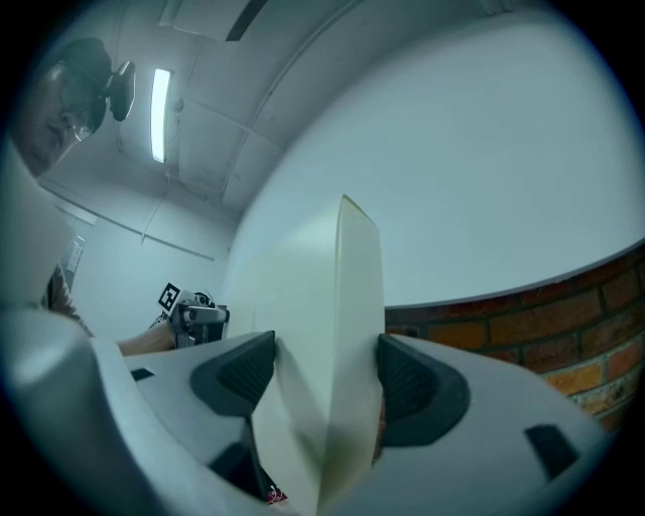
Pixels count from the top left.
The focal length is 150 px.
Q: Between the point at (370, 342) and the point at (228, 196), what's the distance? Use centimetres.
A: 295.1
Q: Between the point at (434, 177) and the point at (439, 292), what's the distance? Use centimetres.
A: 17.9
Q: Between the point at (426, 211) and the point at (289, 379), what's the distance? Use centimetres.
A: 25.2
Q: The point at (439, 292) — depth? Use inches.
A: 6.0
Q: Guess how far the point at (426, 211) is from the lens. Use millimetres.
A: 193
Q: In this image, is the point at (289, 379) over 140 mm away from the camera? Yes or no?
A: No.
